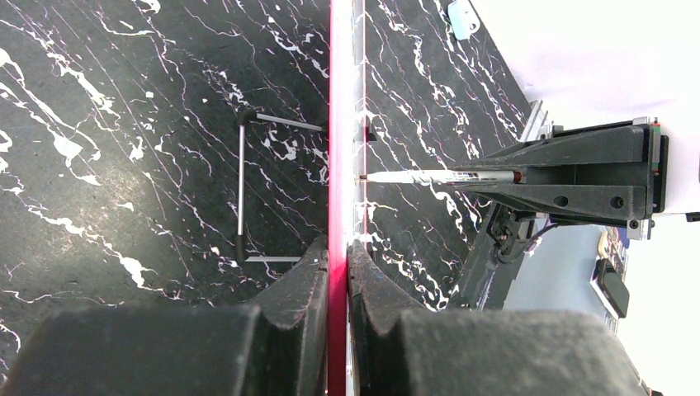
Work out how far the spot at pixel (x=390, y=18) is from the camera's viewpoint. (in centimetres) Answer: Approximately 52.7 centimeters.
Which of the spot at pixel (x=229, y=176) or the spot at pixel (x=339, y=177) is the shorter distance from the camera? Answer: Looks like the spot at pixel (x=339, y=177).
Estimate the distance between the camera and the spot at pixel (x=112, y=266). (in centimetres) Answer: Maybe 28.3 centimeters.
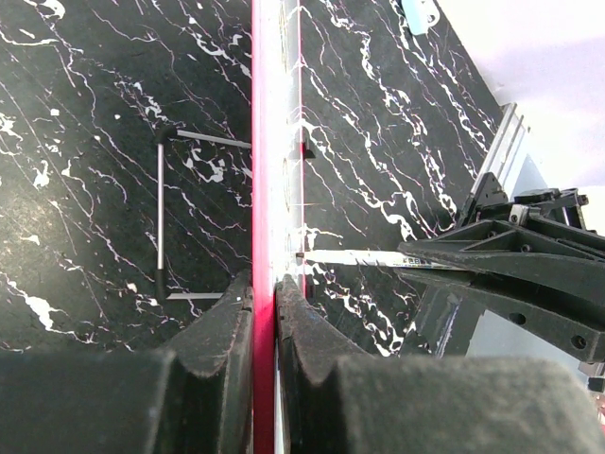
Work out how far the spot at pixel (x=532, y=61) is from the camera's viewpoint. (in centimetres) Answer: Approximately 71.6 centimeters.
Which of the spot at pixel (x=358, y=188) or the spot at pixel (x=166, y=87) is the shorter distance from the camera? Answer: Looks like the spot at pixel (x=166, y=87).
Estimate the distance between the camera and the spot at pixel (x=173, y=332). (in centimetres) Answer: Maybe 34.3 centimeters.
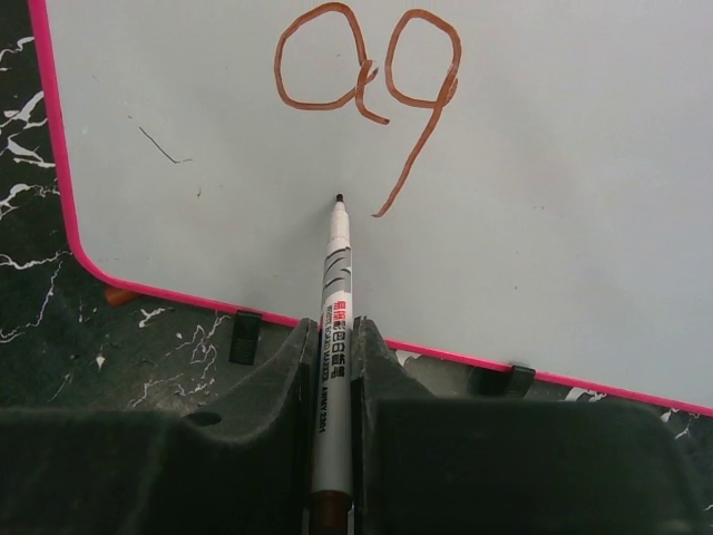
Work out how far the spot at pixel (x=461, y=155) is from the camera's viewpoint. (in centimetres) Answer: Approximately 19.2 centimeters.
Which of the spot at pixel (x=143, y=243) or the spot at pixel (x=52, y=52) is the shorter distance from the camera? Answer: Looks like the spot at pixel (x=52, y=52).
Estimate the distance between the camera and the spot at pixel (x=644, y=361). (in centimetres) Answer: Maybe 25.9 centimeters.
